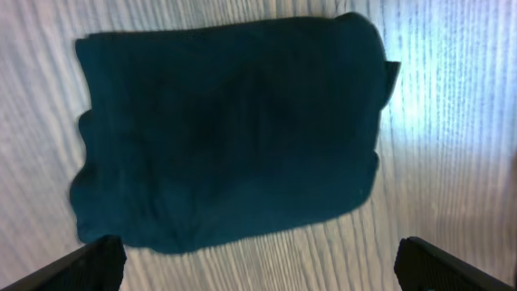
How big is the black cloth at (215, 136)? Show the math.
Physical size ≈ 18.4 cm
Opposite edges: (85, 147), (378, 124)
Apparent size = √((378 − 85)² + (147 − 124)²) = 294 px
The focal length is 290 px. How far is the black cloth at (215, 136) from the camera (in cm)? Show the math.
Distance from the camera = focal length × physical size / apparent size = 290 × 18.4 / 294 = 18.1 cm
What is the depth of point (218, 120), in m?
0.178
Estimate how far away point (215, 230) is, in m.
0.192
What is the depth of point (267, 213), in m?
0.192
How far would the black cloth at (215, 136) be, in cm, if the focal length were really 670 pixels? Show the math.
Distance from the camera = focal length × physical size / apparent size = 670 × 18.4 / 294 = 41.9 cm
